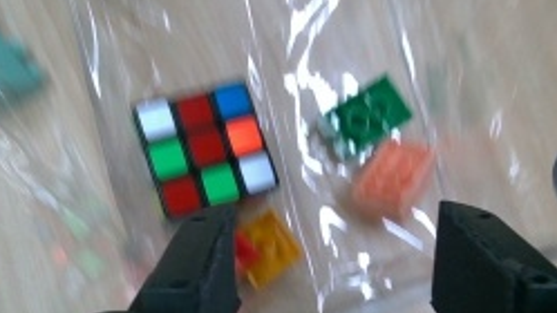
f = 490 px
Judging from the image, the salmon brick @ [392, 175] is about 2.2 inches long.
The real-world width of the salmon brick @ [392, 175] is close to 1.5 inches.
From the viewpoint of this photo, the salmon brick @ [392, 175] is 11.4 inches away.
